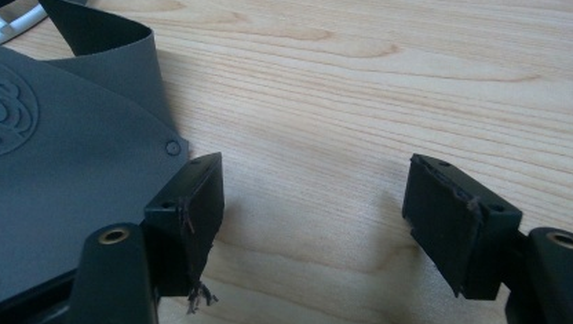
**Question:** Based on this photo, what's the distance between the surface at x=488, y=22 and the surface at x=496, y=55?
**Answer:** roughly 25 millimetres

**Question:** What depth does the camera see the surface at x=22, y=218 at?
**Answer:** roughly 78 millimetres

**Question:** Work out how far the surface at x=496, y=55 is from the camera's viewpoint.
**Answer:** roughly 145 millimetres

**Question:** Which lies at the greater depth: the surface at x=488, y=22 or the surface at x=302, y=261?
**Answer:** the surface at x=488, y=22

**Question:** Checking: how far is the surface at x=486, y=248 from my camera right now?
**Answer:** roughly 64 millimetres

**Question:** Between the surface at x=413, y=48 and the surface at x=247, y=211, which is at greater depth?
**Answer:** the surface at x=413, y=48

